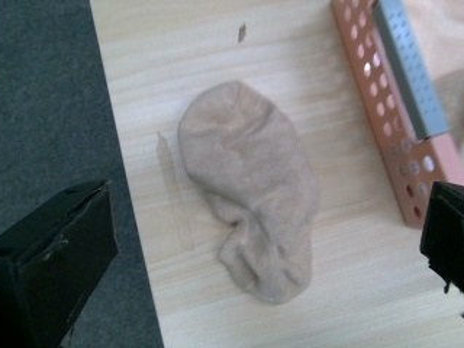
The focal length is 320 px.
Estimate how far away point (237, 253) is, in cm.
22.5
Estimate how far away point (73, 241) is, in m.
0.071
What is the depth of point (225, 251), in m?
0.226
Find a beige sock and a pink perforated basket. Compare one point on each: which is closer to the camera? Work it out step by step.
Beige sock: at (247, 163), depth ≈ 22.8 cm
Pink perforated basket: at (416, 171), depth ≈ 19.9 cm
Compare the depths: 19.9 < 22.8
Answer: pink perforated basket
